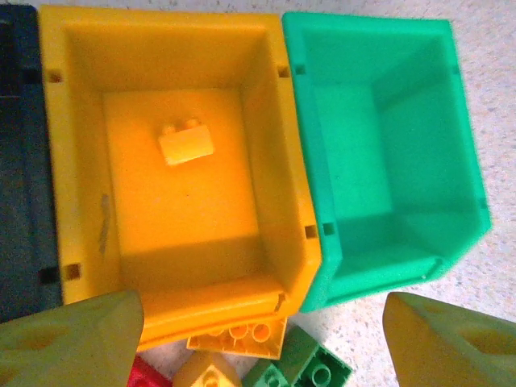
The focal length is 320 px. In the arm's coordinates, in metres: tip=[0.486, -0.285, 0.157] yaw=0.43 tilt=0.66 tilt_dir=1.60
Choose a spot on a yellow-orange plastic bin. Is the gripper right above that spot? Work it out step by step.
Yellow-orange plastic bin: pixel (210, 234)
Where the gripper would land: (207, 264)
Offset right in the picture: about 0.002 m
Offset up in the picture: about 0.021 m
Picture right, in the arm's axes = (cos(yaw), sin(yaw)) = (cos(0.43), sin(0.43)) = (0.909, 0.417)
Picture up, in the arm's axes = (-sin(yaw), cos(yaw)) = (-0.417, 0.909)
Move = offset right * picture right + offset up * picture up = 0.002 * (0.909, 0.417) + 0.021 * (-0.417, 0.909) = (-0.007, 0.020) m
Goal = tip + move = (0.486, -0.285) + (-0.007, 0.020) = (0.479, -0.265) m
Length of the move = sqrt((-0.007)^2 + 0.020^2) = 0.021 m
Lined up (within 0.02 m)? 0.021 >= 0.02, so no
